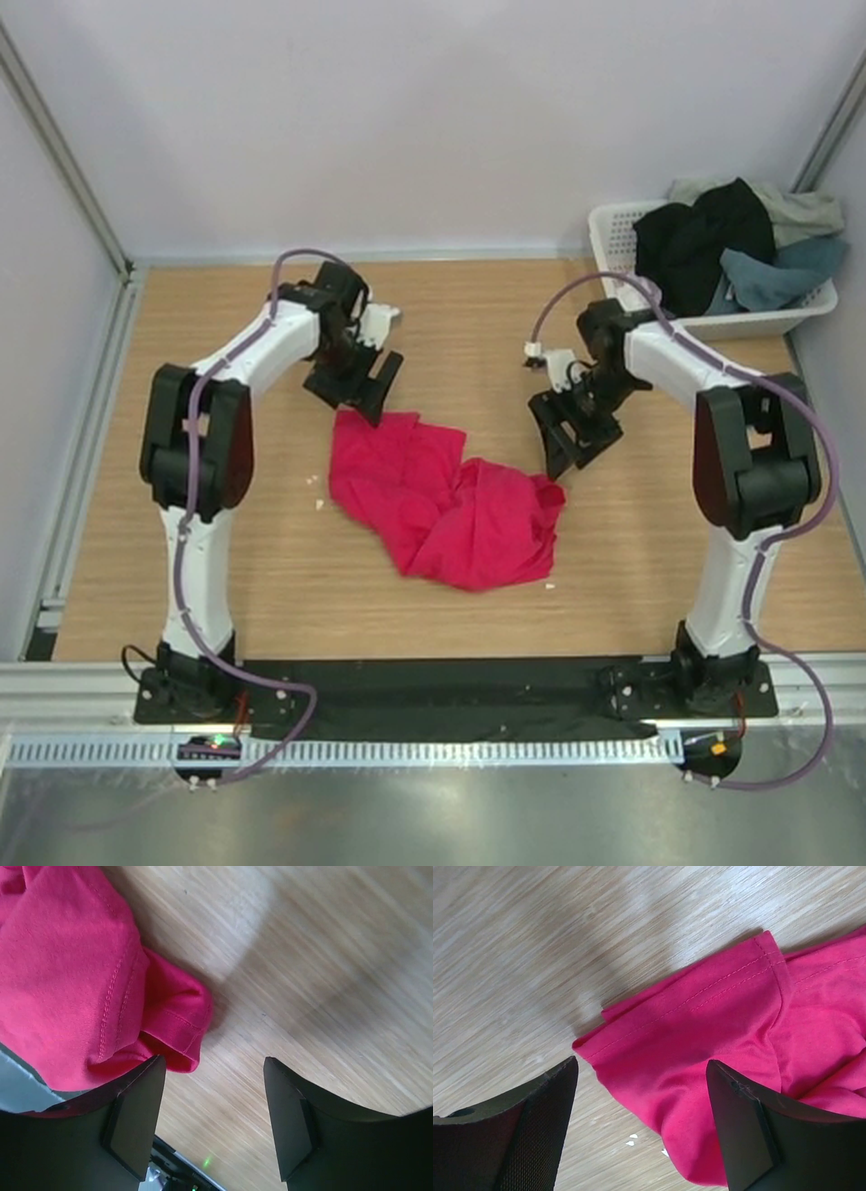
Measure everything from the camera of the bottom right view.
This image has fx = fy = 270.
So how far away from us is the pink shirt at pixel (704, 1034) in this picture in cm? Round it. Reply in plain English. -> 16cm, roughly.
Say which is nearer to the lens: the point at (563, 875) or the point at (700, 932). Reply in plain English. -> The point at (563, 875) is nearer.
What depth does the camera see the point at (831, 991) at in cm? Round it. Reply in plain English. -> Approximately 16cm.
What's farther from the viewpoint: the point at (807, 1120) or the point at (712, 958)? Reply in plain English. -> The point at (712, 958), I'd say.
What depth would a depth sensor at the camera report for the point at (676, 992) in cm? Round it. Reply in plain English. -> Somewhere near 15cm.
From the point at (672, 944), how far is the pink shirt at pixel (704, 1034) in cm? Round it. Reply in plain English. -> That's roughly 5cm.
